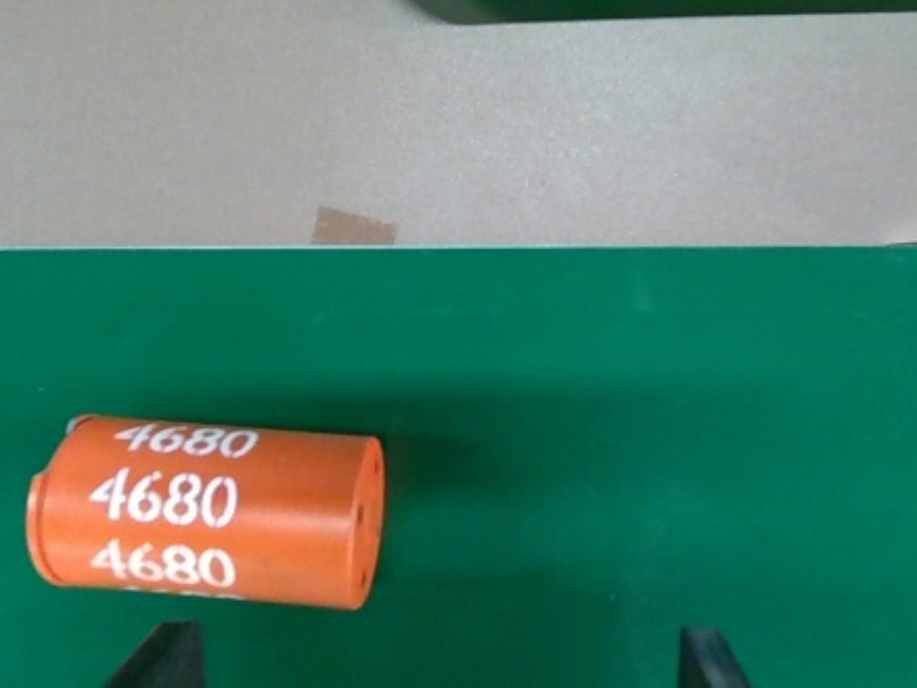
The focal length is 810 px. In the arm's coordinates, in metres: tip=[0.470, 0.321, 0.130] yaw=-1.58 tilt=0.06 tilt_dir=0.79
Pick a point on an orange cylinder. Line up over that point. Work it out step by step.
Orange cylinder: at (168, 507)
Going straight down, the gripper lands at: (470, 544)
Offset right in the picture ~ -0.066 m
Offset up in the picture ~ 0.023 m
Picture right, in the arm's axes = (cos(yaw), sin(yaw)) = (cos(-1.58), sin(-1.58)) = (-0.009, -1.000)
Picture up, in the arm's axes = (-sin(yaw), cos(yaw)) = (1.000, -0.009)
Move = offset right * picture right + offset up * picture up = -0.066 * (-0.009, -1.000) + 0.023 * (1.000, -0.009) = (0.024, 0.066) m
New position = tip + move = (0.470, 0.321) + (0.024, 0.066) = (0.494, 0.387) m
Distance to move = sqrt(0.024**2 + 0.066**2) = 0.070 m
Lined up already (within 0.02 m)? 0.070 >= 0.02, so no
